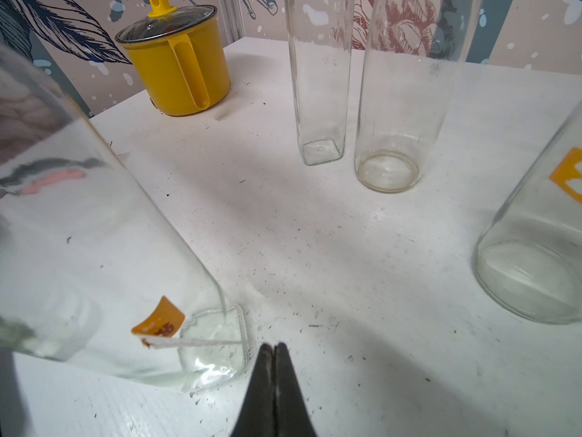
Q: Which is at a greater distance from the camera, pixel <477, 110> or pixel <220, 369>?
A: That would be pixel <477, 110>.
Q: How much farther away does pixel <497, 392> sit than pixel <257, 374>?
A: 9.1 centimeters farther.
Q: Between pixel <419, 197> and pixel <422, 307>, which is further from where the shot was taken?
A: Pixel <419, 197> is the more distant one.
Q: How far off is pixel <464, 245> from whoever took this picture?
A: 23.2 centimeters.
